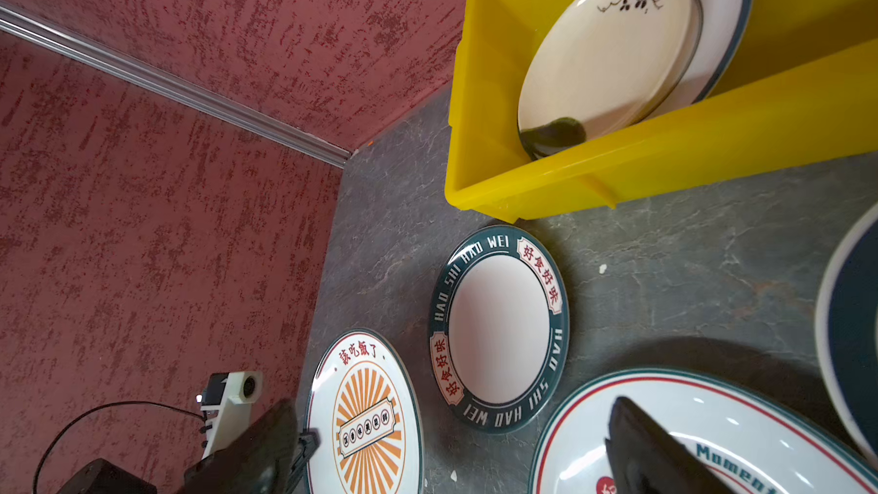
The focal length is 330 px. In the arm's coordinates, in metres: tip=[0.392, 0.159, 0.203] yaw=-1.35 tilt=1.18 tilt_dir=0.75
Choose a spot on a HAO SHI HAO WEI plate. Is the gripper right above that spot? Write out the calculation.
HAO SHI HAO WEI plate: pixel (500, 321)
Where the gripper would land: (676, 418)
Error right in the picture ≈ -0.137 m
Error up in the picture ≈ 0.077 m
Picture right, in the arm's axes = (cos(yaw), sin(yaw)) = (cos(-1.35), sin(-1.35)) = (0.219, -0.976)
Picture up, in the arm's axes = (-sin(yaw), cos(yaw)) = (0.976, 0.219)
Move = error right × picture right + error up × picture up = -0.137 × (0.219, -0.976) + 0.077 × (0.976, 0.219) = (0.045, 0.151) m
Goal = tip + move = (0.392, 0.159) + (0.045, 0.151) = (0.437, 0.310) m
Length of the move = √(0.045² + 0.151²) = 0.158 m
Lined up (within 0.02 m)? 0.158 ≥ 0.02, so no
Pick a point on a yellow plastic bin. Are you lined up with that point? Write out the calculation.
Yellow plastic bin: pixel (820, 88)
Where the gripper would land: (676, 418)
Error right in the picture ≈ 0.103 m
Error up in the picture ≈ 0.102 m
Picture right, in the arm's axes = (cos(yaw), sin(yaw)) = (cos(-1.35), sin(-1.35)) = (0.219, -0.976)
Picture up, in the arm's axes = (-sin(yaw), cos(yaw)) = (0.976, 0.219)
Move = error right × picture right + error up × picture up = 0.103 × (0.219, -0.976) + 0.102 × (0.976, 0.219) = (0.122, -0.078) m
Goal = tip + move = (0.392, 0.159) + (0.122, -0.078) = (0.514, 0.081) m
Length of the move = √(0.122² + (-0.078)²) = 0.145 m
Lined up (within 0.02 m)? 0.145 ≥ 0.02, so no
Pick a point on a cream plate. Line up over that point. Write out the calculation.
Cream plate: pixel (607, 58)
Where the gripper would land: (676, 418)
Error right in the picture ≈ 0.023 m (measured parallel to the ground, though from here the point appears left of the landing spot)
Error up in the picture ≈ 0.253 m
Picture right, in the arm's axes = (cos(yaw), sin(yaw)) = (cos(-1.35), sin(-1.35)) = (0.219, -0.976)
Picture up, in the arm's axes = (-sin(yaw), cos(yaw)) = (0.976, 0.219)
Move = error right × picture right + error up × picture up = 0.023 × (0.219, -0.976) + 0.253 × (0.976, 0.219) = (0.252, 0.033) m
Goal = tip + move = (0.392, 0.159) + (0.252, 0.033) = (0.644, 0.192) m
Length of the move = √(0.252² + 0.033²) = 0.254 m
Already lined up (within 0.02 m)? 0.254 ≥ 0.02, so no
